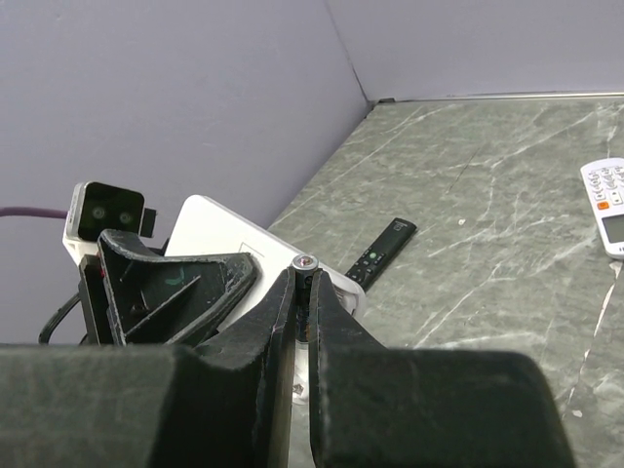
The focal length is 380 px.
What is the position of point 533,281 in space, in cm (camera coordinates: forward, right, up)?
(41.5, 23.4, -5.4)

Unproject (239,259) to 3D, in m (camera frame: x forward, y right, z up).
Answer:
(0.178, -0.037, -0.013)

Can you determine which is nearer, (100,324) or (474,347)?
(100,324)

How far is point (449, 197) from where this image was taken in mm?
557

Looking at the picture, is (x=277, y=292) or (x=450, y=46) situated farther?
(x=450, y=46)

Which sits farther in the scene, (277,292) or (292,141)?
(292,141)

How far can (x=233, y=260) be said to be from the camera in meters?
0.18

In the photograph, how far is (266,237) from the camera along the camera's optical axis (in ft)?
0.59

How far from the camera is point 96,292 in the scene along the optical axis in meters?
0.22

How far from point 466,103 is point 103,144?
1.989 feet

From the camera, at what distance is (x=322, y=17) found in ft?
2.46

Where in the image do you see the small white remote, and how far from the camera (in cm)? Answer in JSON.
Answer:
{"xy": [606, 200], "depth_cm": 42.0}

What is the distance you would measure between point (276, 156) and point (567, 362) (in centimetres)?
56.3

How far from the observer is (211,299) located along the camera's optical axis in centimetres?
18.4

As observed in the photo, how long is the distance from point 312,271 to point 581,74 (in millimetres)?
653

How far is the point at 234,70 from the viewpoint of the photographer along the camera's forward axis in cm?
64.3

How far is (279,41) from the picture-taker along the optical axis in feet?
2.28

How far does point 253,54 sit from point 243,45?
2.4 cm
